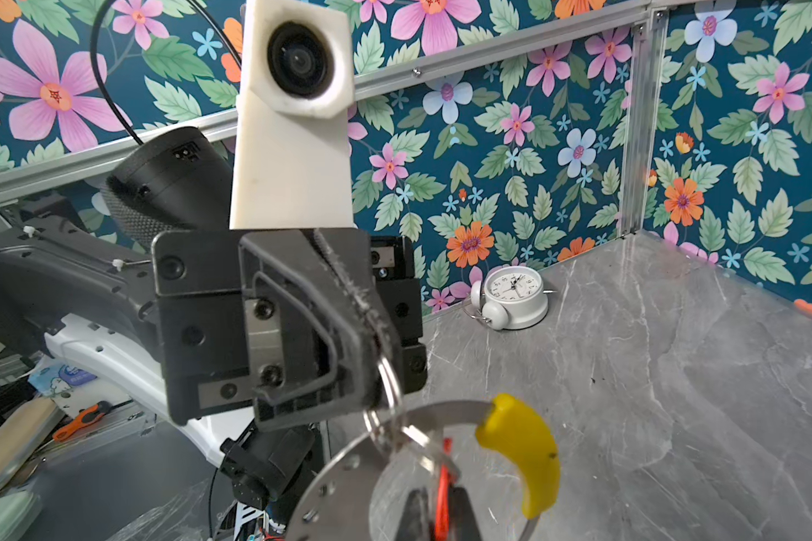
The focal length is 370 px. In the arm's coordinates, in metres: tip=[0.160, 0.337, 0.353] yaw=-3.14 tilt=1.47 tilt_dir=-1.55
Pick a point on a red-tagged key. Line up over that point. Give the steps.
Red-tagged key: at (444, 504)
Going straight down, the gripper lands at: (430, 507)
Error right in the picture ≈ 0.005 m
Error up in the picture ≈ -0.006 m
Picture right, in the arm's axes = (cos(yaw), sin(yaw)) = (cos(-3.14), sin(-3.14)) = (-1.000, -0.002)
Picture up, in the arm's axes = (-sin(yaw), cos(yaw)) = (0.002, -1.000)
Move = error right × picture right + error up × picture up = 0.005 × (-1.000, -0.002) + (-0.006) × (0.002, -1.000) = (-0.005, 0.006) m
Goal = tip + move = (0.160, 0.337) + (-0.005, 0.006) = (0.155, 0.343) m
Distance to move = √((-0.005)² + 0.006²) = 0.008 m
Already lined up (within 0.02 m)? 0.008 < 0.02, so yes
